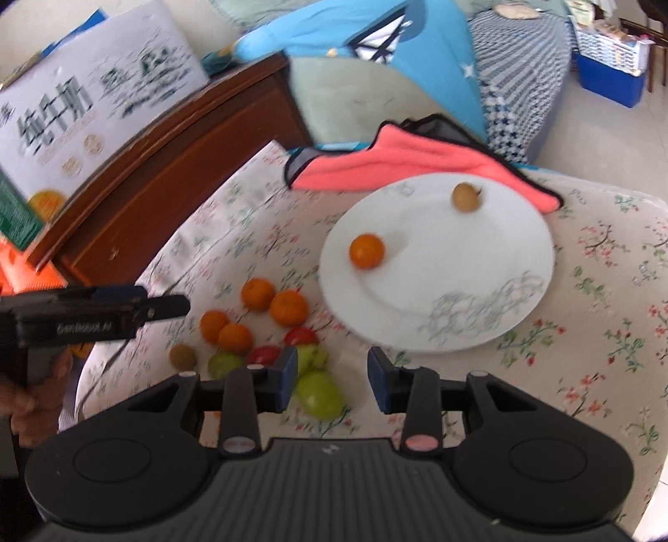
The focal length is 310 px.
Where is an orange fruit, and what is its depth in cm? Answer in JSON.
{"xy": [258, 292], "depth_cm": 27.9}
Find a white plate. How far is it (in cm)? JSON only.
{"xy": [458, 279], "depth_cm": 23.1}
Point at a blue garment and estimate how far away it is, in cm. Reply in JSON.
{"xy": [423, 38], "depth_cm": 26.4}
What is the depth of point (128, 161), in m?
0.315
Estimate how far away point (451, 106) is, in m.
0.318
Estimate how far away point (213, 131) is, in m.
0.398
